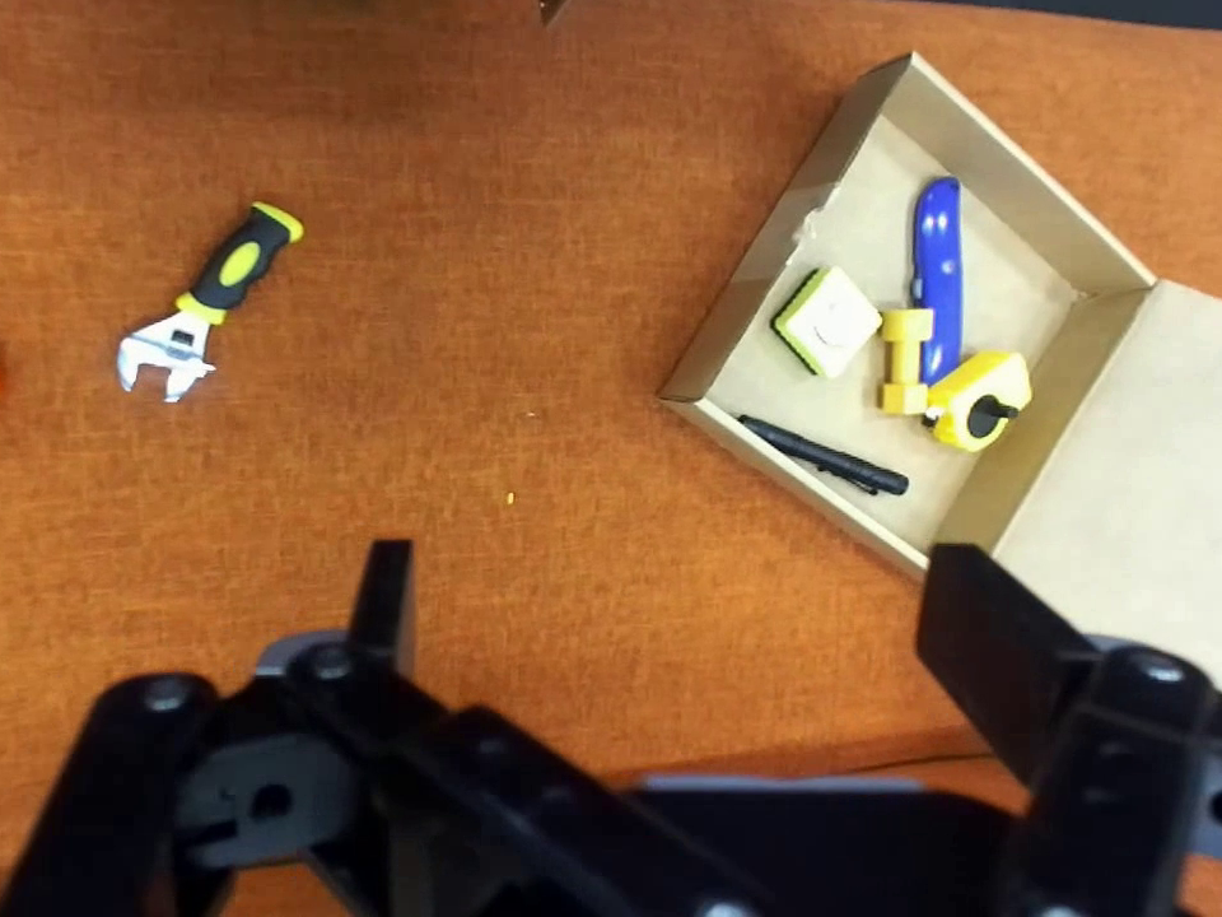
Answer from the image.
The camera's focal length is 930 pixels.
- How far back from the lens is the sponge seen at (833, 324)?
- Roughly 59.8cm.
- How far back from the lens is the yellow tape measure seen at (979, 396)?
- Roughly 61.9cm.
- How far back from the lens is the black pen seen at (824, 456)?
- Roughly 61.3cm.
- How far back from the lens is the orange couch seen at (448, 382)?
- Roughly 56.3cm.
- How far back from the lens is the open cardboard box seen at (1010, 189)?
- Roughly 60.8cm.
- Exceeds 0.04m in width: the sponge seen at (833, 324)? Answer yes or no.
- Yes
